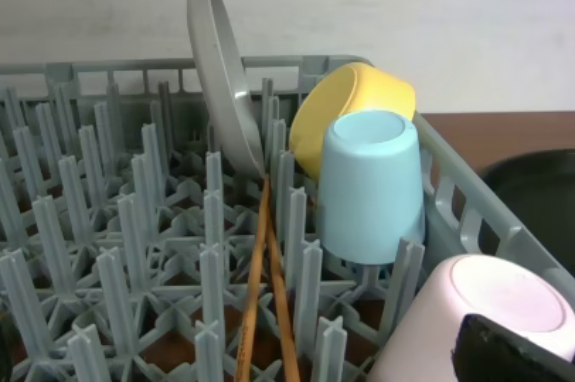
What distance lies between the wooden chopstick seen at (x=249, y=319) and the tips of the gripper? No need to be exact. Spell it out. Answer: nineteen centimetres
